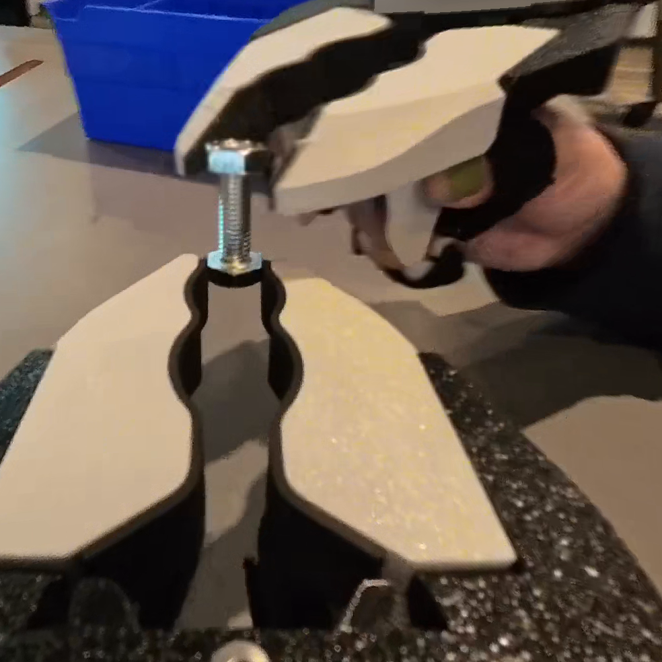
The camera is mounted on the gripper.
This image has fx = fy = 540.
Along the viewing direction, how far away is pixel x=187, y=317 in inches?

3.9 inches

Along the viewing direction, how far away is pixel x=48, y=203 in inches?

13.2 inches

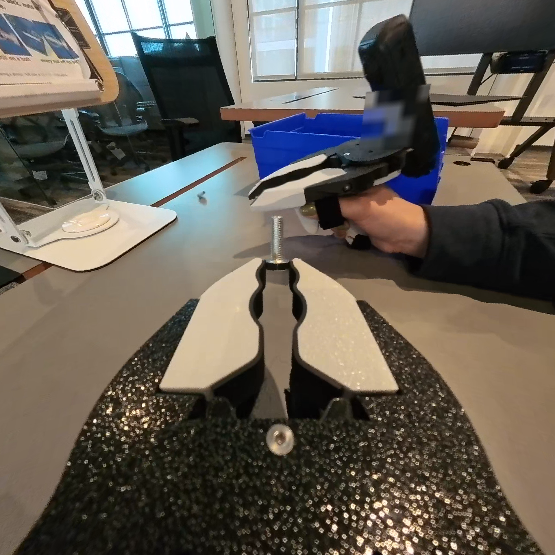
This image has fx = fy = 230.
Along the viewing direction, how far away is pixel x=262, y=225 in inches?

13.8 inches

Along the viewing direction, how far away is pixel x=514, y=102 in inches?

98.3 inches

